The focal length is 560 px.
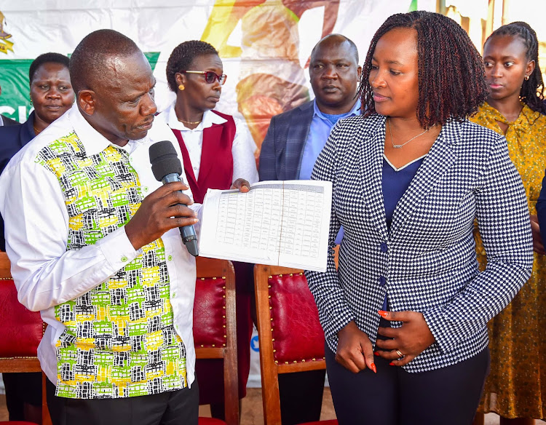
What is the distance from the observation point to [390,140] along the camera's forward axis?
5.26 feet

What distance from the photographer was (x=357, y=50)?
3139 millimetres

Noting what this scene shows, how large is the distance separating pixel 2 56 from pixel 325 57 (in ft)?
7.06

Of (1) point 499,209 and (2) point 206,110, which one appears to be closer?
(1) point 499,209

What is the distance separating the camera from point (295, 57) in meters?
3.62

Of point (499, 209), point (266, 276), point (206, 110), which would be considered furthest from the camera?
point (206, 110)

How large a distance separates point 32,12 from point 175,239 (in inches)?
109

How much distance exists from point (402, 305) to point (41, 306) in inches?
37.0

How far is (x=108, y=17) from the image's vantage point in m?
3.61

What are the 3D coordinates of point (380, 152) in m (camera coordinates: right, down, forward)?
(0.30, -0.17, 1.56)

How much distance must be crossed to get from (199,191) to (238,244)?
1.33 meters

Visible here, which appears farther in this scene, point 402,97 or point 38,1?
point 38,1

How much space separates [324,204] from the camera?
1.55 metres

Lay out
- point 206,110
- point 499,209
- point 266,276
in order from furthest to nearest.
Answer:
1. point 206,110
2. point 266,276
3. point 499,209

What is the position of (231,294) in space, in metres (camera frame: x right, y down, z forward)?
(-0.15, 0.30, 2.05)

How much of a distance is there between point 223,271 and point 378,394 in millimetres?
786

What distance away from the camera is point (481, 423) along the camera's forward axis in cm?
260

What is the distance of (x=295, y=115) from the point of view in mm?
3115

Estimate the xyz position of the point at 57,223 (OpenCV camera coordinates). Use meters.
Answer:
(-0.54, 0.03, 1.38)

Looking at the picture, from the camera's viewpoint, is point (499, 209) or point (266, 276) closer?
point (499, 209)

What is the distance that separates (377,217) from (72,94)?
2.19 m

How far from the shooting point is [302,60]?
11.9 ft

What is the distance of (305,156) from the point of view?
9.75 ft
